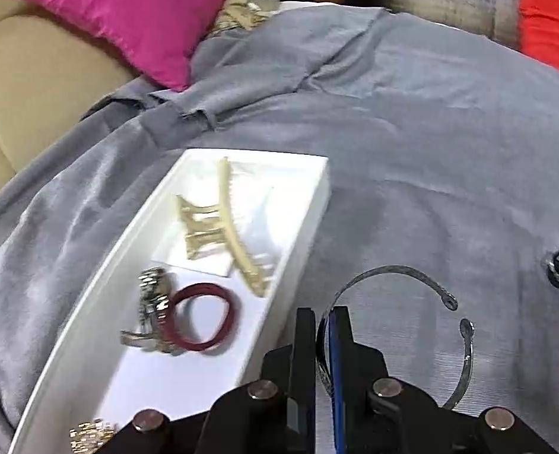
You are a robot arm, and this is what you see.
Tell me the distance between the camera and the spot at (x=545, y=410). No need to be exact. 7 inches
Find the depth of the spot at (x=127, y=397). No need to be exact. 9 inches
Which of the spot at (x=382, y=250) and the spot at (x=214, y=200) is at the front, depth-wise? the spot at (x=382, y=250)
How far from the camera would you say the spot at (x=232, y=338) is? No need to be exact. 9 inches
